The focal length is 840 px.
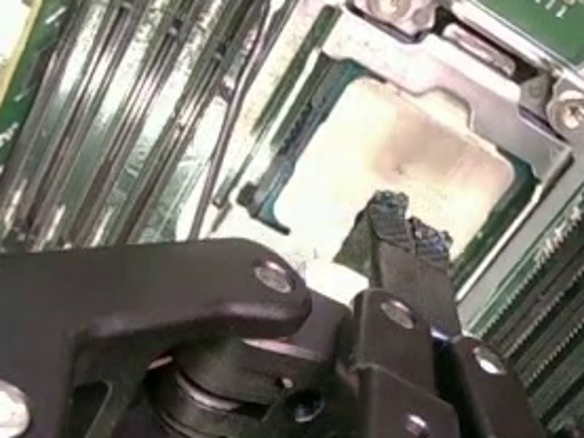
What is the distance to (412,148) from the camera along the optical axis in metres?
0.181

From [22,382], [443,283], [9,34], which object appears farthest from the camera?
[9,34]

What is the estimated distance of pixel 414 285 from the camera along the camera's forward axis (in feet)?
0.454

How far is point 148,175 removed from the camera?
0.192 metres

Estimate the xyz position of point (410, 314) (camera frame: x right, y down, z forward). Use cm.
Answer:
(1.8, 1.4, 12.3)

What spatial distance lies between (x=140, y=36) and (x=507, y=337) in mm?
113

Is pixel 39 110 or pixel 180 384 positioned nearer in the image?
pixel 180 384

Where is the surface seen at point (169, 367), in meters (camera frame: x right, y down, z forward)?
(-0.016, 0.019, 0.108)

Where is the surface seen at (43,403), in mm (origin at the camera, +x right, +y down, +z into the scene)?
(-22, 16, 73)

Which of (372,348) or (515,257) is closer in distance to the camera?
(372,348)

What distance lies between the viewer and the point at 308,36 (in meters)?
0.178

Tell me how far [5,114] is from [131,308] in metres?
0.084

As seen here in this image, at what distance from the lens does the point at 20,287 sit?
0.087 m

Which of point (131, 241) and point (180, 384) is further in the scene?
point (131, 241)

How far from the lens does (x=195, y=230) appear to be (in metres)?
0.193

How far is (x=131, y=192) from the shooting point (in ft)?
0.635

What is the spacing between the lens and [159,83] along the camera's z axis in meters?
0.182

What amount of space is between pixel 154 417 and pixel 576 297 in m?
0.130

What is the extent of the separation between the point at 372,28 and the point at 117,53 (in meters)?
0.053

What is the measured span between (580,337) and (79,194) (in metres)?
0.128

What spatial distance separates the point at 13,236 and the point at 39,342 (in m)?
0.122

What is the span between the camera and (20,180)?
0.626 feet

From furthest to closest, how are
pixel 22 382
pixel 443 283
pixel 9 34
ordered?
pixel 9 34 → pixel 443 283 → pixel 22 382
